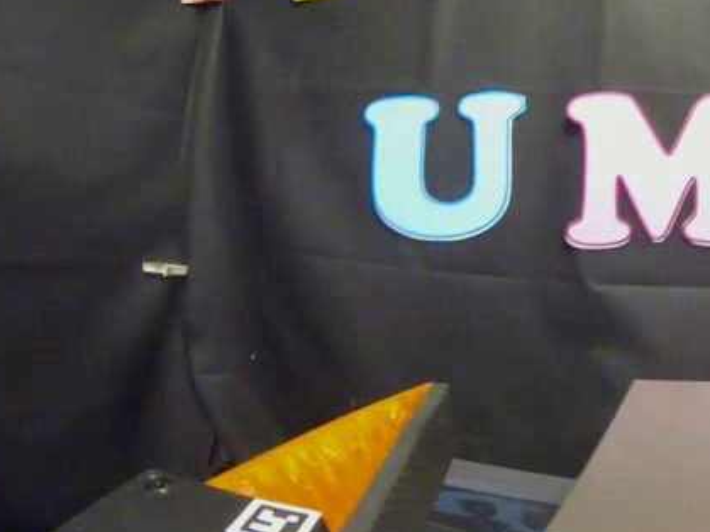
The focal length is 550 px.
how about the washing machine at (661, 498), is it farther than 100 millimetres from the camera yep
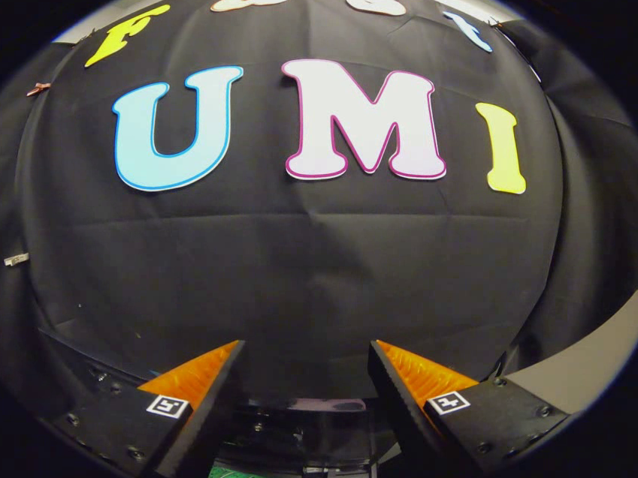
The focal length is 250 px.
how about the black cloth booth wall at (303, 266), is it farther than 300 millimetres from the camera yep
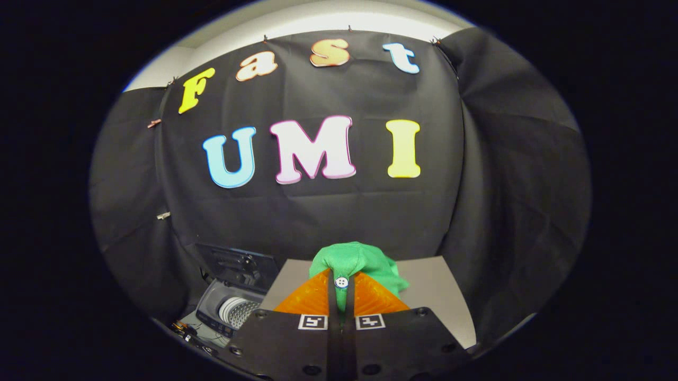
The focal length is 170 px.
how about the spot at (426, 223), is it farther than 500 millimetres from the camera yep
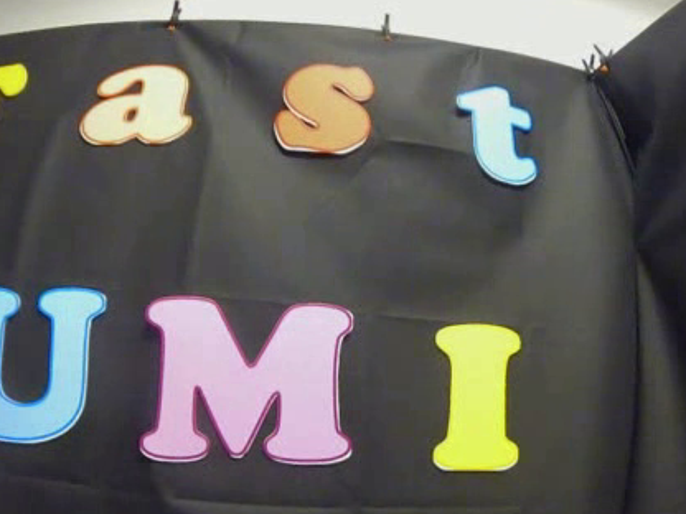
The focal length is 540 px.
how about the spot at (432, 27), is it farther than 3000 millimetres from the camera nope
